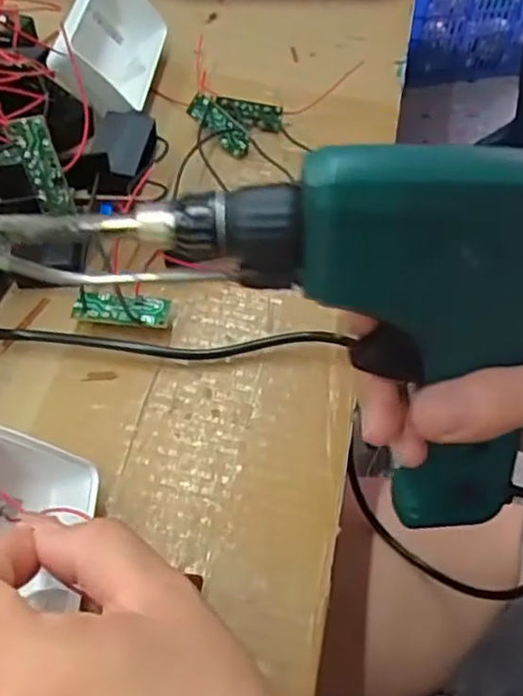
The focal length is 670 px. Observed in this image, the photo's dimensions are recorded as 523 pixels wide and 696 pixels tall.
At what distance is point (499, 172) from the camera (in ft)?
0.58

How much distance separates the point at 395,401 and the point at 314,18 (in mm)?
345

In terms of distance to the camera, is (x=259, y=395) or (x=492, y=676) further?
(x=492, y=676)

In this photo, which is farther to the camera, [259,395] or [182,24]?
[182,24]

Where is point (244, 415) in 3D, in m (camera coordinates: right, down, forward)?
(-0.007, 0.029, 0.297)

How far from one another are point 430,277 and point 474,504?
0.13 m

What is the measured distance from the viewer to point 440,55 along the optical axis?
5.682ft

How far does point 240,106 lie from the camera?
393 millimetres

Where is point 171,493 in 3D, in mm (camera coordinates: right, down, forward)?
(-36, 58, 275)

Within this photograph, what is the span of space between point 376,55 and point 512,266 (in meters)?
0.31

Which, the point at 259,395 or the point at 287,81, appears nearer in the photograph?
the point at 259,395

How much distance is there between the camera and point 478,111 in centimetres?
175.5

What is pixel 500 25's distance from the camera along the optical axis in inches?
70.30

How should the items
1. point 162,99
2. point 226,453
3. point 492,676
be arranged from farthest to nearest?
point 162,99 > point 492,676 > point 226,453

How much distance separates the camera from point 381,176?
175 mm

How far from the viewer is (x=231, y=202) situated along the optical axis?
182 millimetres

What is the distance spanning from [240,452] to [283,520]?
33 mm

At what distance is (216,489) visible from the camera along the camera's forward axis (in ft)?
0.91

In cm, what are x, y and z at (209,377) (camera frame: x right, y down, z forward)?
(-2.3, 1.3, 30.6)

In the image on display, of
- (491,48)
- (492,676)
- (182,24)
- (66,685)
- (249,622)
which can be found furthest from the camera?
(491,48)

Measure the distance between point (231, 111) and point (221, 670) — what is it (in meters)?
0.31

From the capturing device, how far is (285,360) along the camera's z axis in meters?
0.31

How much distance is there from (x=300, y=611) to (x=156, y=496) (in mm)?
70
